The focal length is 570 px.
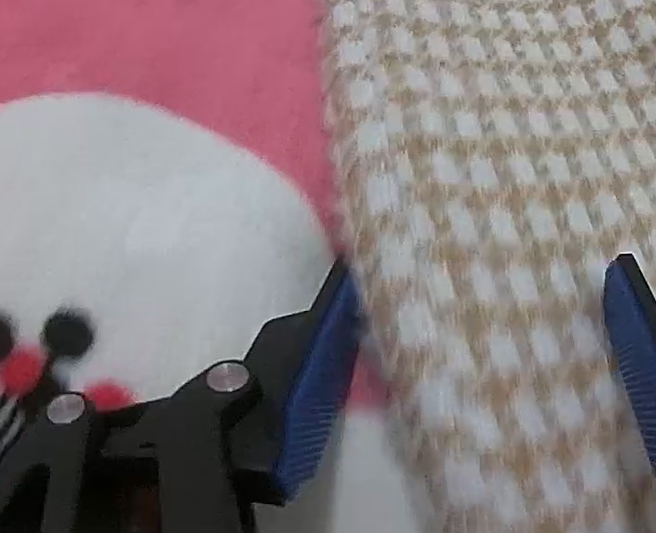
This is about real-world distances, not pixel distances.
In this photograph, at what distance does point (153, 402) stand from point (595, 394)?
8.1cm

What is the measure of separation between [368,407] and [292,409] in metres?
0.024

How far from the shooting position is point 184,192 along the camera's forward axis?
121 mm

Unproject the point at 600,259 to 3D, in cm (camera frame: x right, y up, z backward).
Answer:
(6.1, 0.0, -11.9)

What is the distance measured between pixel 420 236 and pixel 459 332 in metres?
0.021

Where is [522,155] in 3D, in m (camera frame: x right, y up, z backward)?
(0.046, 0.026, -0.128)

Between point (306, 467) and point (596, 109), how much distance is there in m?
0.119

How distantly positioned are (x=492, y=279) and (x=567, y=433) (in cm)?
3.4

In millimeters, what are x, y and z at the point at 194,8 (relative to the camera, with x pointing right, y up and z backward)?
(-41, 68, -147)

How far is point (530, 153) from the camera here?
129 millimetres

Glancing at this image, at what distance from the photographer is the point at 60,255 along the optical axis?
109 millimetres

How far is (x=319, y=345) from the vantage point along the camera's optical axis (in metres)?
0.098

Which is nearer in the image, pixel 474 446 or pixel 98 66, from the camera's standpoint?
pixel 474 446

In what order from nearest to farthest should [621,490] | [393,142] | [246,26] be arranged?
[621,490] < [393,142] < [246,26]

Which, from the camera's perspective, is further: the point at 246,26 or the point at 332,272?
the point at 246,26

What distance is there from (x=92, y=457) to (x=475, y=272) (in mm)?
79

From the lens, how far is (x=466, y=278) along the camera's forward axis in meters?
0.111

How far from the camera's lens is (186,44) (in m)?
0.141

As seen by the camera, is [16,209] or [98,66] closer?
[16,209]

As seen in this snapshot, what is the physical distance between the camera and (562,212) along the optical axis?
0.405 ft

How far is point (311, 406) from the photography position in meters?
0.092

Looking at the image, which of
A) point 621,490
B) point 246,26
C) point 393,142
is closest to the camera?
point 621,490

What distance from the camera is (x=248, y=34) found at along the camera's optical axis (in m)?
0.146
